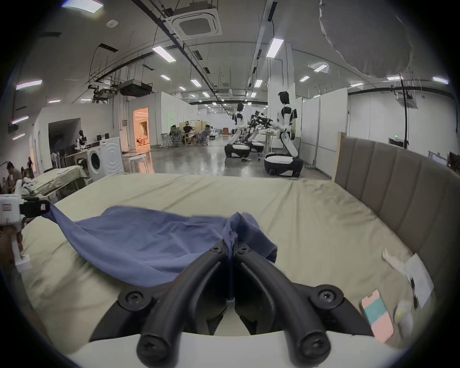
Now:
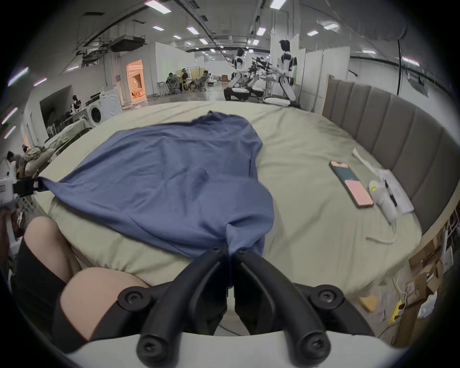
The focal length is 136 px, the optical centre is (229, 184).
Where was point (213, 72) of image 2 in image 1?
[215, 125]
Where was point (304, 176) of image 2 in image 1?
out of view
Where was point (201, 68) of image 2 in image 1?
[203, 122]
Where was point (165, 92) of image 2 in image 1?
[168, 144]
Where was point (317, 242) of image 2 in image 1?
out of view
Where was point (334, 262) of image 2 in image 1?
out of view
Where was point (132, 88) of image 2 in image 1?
[138, 134]
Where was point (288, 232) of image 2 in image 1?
out of view
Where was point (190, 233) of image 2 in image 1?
out of view
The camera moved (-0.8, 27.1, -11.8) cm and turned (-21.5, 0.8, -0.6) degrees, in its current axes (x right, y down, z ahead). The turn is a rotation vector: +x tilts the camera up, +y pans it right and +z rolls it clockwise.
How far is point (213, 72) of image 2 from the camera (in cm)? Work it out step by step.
In image 1: (215, 125)
Lens distortion: too large to triangulate
Depth ≈ 561.0 cm
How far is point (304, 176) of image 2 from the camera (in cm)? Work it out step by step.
In image 1: out of view, so can't triangulate
Depth ≈ 27.2 cm
